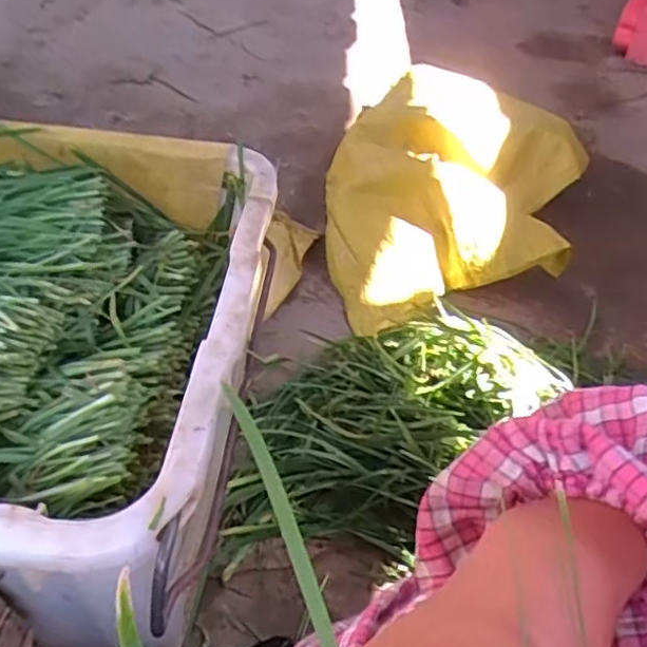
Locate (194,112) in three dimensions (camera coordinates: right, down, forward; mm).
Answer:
(-273, -448, 1436)

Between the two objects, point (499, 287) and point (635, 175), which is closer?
point (499, 287)

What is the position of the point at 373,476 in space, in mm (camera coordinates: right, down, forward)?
(57, 175, 777)

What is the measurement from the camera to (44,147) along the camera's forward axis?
28.18 inches

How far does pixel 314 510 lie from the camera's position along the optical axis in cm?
80.6

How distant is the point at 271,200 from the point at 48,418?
0.284 m

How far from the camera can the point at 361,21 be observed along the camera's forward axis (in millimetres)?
1699

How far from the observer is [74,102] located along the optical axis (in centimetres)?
151.5

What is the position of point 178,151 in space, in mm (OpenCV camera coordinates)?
(-151, -179, 706)

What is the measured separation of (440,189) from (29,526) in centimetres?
81.6

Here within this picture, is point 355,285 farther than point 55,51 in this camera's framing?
No

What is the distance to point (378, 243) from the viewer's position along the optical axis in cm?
107.6

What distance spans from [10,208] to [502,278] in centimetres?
70.9

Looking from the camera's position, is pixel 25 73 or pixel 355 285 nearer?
pixel 355 285

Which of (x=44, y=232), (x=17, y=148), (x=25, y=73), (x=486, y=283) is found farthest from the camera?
(x=25, y=73)

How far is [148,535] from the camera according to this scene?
405mm

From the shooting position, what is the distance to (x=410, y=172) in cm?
108.3

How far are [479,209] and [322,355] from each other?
33.5 centimetres

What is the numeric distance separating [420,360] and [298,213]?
17.29 inches

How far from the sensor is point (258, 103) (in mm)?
1416

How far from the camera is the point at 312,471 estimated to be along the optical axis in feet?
2.585

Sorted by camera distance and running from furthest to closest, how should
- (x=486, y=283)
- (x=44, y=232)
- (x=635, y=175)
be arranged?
(x=635, y=175) > (x=486, y=283) > (x=44, y=232)

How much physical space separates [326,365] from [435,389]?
173 mm
